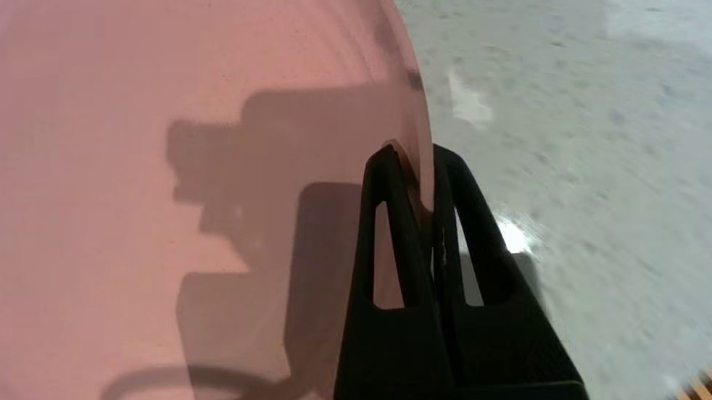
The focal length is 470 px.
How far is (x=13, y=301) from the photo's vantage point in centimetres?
17.8

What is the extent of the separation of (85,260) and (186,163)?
51 millimetres

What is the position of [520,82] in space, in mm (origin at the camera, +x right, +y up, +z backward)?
(56, 40, -158)

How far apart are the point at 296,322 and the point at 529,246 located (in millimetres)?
83

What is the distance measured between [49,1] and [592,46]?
0.196 meters

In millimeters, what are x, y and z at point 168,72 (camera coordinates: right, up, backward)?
(-68, 47, -175)

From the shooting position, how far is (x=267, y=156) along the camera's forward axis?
0.167m

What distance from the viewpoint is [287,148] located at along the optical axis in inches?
6.48

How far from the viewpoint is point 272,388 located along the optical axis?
0.532ft

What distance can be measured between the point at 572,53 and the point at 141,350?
7.21 inches

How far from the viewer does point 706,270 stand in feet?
0.486

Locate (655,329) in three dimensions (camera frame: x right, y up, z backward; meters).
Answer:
(0.098, -0.042, -0.149)

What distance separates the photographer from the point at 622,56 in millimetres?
155

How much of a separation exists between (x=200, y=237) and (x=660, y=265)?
0.519 ft

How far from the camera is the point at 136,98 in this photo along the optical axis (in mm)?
177

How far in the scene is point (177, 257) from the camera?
0.570 feet

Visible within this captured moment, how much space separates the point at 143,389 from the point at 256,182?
0.270ft

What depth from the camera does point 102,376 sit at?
17.3 cm
